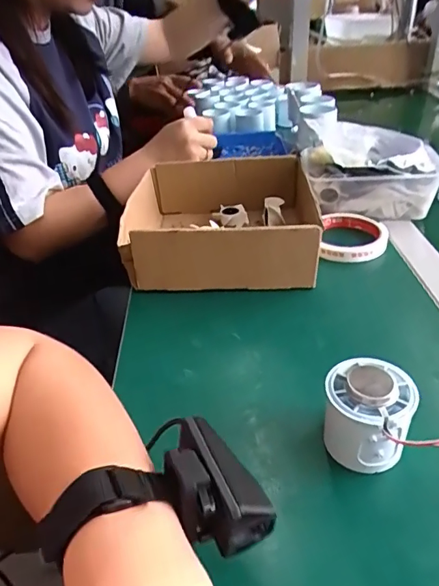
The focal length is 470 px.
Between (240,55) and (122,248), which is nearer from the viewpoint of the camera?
(122,248)

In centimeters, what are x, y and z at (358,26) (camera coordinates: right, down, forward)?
(59.7, -114.3, 201.4)

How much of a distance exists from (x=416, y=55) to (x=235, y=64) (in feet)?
1.555

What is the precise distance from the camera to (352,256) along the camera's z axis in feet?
1.677

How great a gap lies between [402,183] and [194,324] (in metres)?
0.311

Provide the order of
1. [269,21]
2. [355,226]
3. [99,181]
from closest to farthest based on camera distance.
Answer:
[355,226]
[99,181]
[269,21]

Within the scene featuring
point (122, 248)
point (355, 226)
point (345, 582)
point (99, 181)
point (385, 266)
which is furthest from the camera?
point (99, 181)

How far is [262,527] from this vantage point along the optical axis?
9.09 inches

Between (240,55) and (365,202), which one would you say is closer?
(365,202)

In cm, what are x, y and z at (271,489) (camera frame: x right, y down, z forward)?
(3.4, 12.6, 30.0)

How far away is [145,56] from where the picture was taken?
36.53 inches

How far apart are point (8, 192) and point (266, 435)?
453 millimetres

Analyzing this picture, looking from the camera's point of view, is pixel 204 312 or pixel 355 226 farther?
pixel 355 226

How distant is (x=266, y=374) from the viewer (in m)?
0.384

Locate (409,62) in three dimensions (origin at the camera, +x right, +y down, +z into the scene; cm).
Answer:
(49.3, -59.6, 121.6)

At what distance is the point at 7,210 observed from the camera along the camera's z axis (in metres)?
0.597

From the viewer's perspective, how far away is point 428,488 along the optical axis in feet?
0.959

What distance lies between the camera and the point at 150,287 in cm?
48.8

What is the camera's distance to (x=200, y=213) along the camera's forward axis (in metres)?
0.642

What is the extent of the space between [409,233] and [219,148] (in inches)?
16.11

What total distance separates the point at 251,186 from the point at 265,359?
0.965ft

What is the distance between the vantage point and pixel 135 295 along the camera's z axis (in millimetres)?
487

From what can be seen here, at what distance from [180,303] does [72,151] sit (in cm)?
34.6
